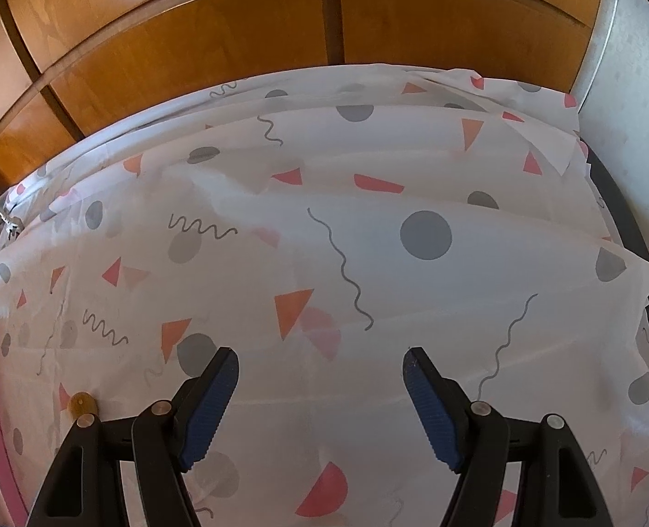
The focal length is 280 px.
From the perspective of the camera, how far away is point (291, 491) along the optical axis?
12.1 cm

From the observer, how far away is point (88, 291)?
0.623ft

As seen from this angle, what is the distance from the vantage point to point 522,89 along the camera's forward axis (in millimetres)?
196

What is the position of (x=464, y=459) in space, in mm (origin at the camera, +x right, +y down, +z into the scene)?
(37, 51, 54)

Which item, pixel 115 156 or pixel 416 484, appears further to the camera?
pixel 115 156

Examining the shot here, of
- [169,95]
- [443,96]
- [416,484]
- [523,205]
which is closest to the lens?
[416,484]

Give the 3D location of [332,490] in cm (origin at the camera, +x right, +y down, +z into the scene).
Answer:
(0.5, 12.6, 12.0)

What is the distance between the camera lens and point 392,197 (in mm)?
164

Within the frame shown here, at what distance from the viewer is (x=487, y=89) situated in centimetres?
22.3

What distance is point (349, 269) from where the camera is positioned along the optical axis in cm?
18.1

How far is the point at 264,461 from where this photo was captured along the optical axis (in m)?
0.130

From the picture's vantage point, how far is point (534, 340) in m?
0.143

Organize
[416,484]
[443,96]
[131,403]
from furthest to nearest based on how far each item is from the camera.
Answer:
1. [443,96]
2. [131,403]
3. [416,484]

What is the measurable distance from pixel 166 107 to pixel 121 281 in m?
0.220

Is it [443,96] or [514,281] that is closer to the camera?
[514,281]

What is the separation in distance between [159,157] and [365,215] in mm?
192

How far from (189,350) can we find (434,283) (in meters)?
0.162

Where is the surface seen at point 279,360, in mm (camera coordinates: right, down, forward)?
(-27, 57, 159)

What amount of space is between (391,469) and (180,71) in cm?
41.8

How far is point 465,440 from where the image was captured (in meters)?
0.059

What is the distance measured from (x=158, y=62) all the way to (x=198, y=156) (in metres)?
0.166

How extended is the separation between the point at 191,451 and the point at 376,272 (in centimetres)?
14.4

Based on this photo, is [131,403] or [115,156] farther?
[115,156]
